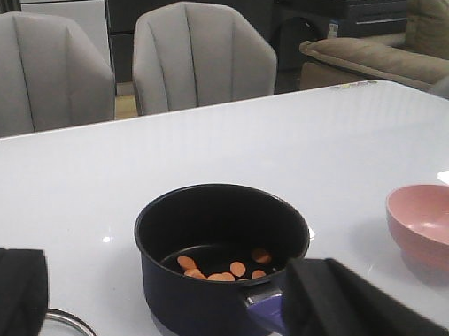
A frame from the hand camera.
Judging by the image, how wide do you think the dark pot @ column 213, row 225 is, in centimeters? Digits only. 14.7
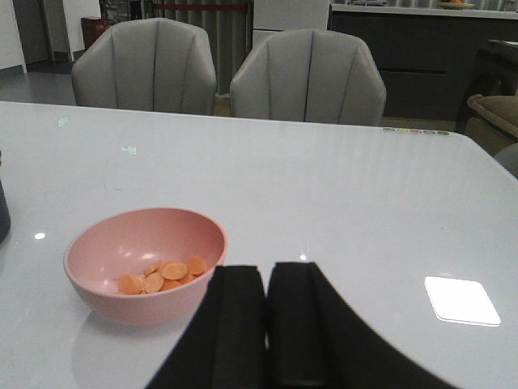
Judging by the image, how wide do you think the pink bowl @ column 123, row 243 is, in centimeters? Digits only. 12.4
